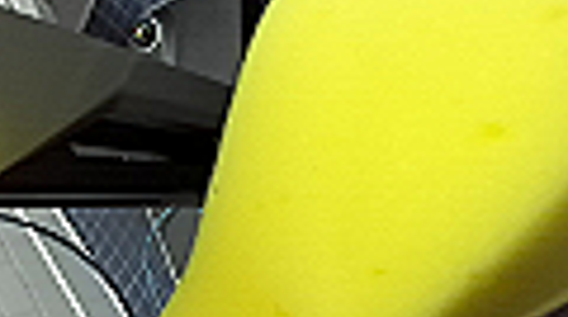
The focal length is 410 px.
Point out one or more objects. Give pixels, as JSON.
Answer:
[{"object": "sponge", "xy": [437, 167]}]

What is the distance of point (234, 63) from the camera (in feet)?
1.840

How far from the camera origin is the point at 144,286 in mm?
1063

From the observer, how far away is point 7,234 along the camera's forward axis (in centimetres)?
110.2

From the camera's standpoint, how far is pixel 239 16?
563mm

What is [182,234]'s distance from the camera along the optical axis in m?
0.542

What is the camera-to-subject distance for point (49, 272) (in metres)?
1.076

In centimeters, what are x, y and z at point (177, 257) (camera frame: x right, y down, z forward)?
(-14.0, 13.2, 54.3)

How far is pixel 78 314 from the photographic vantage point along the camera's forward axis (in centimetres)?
101.4

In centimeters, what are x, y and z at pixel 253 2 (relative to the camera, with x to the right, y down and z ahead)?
(-4.2, -21.7, 58.7)

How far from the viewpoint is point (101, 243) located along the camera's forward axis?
1.160 m
